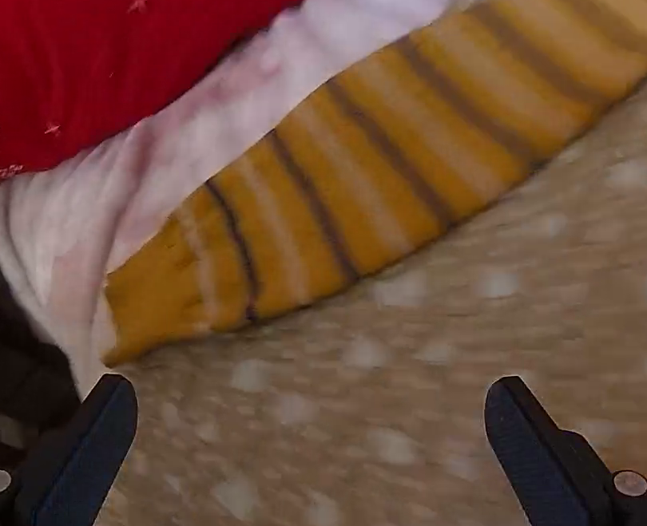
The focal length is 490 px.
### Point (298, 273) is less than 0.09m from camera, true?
no

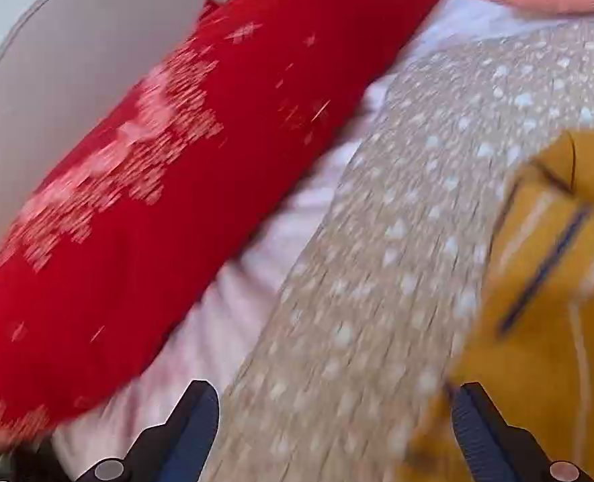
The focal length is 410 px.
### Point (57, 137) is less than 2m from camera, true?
yes

